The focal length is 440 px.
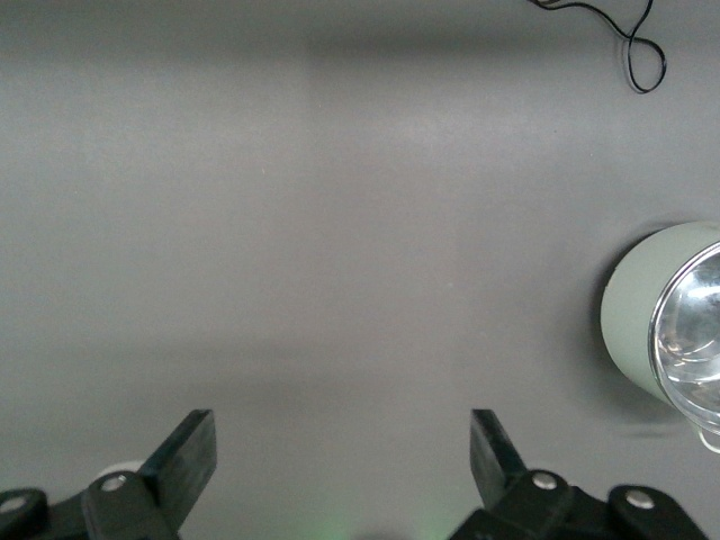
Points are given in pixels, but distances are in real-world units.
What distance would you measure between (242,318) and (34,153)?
37.3 cm

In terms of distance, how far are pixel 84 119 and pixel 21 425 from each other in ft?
1.571

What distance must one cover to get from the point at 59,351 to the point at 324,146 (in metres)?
0.504

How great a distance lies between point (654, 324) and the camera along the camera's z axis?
1.627 ft

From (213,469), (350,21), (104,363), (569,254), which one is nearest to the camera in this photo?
(213,469)

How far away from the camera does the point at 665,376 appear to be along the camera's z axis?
502 millimetres

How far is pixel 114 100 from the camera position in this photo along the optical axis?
0.595m

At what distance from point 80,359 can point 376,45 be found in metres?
0.627

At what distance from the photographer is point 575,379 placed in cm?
63.9

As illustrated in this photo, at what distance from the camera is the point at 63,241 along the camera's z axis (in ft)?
2.055

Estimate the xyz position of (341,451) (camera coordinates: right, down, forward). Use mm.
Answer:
(-33, 276, 665)

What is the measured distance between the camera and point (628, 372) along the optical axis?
0.587 meters

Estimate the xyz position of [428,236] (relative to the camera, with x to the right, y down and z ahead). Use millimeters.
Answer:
(92, -49, 614)

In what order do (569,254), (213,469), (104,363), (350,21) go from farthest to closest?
1. (104,363)
2. (569,254)
3. (350,21)
4. (213,469)

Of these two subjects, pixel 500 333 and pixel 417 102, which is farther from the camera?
pixel 500 333

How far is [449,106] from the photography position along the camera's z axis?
1.924 feet

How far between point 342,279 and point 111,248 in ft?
1.108

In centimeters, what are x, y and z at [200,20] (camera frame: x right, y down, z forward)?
(-21.7, -33.6, 57.8)

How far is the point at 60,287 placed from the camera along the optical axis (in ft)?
2.089

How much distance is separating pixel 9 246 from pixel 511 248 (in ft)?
2.377

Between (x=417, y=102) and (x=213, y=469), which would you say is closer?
(x=213, y=469)

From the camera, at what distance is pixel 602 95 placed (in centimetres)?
57.9
